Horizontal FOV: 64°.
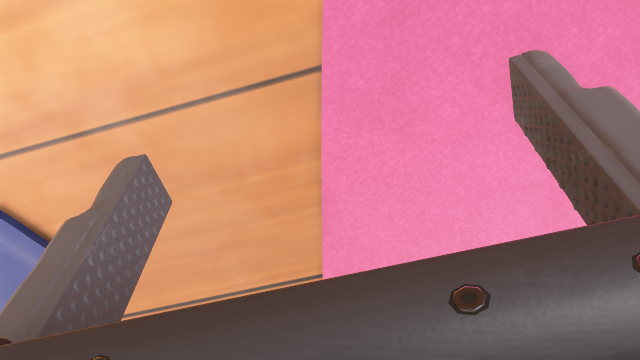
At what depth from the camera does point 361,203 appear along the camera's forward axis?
0.788 feet

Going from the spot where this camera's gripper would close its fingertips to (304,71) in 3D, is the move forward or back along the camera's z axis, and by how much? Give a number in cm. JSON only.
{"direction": "forward", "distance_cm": 5.0}

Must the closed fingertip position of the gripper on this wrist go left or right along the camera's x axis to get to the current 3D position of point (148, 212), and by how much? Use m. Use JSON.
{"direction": "left", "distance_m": 0.053}

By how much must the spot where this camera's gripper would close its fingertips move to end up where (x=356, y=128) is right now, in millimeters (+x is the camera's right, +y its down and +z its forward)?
(14, -9, 62)

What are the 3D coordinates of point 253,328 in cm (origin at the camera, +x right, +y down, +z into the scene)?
(-0.9, 1.9, 6.6)

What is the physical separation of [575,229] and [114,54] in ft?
0.616

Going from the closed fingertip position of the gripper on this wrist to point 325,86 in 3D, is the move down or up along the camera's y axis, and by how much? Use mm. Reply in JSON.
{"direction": "up", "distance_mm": 25}

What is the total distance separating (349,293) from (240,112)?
0.525 ft

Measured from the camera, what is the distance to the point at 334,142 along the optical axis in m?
0.221

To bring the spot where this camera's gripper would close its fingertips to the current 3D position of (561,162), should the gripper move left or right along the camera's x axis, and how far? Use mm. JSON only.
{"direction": "right", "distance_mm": 53}

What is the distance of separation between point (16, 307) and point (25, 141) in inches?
5.55

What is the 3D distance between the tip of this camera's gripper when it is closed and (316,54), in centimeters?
5.8

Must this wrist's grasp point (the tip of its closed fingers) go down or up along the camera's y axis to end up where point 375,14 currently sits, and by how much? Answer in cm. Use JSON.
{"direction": "up", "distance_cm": 4.9}

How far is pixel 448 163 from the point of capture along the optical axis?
227mm

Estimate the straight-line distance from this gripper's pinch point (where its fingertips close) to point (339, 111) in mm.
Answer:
60

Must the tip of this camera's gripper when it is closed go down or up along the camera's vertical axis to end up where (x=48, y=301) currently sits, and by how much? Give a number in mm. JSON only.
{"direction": "down", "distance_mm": 39}

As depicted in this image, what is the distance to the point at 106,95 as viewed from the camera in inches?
8.36

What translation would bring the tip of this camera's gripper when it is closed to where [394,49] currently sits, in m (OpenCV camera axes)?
(0.028, -0.038, 0.043)

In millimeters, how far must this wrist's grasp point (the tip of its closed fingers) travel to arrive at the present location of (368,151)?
72

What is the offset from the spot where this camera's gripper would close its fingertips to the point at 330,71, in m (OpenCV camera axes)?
(0.003, -0.030, 0.048)
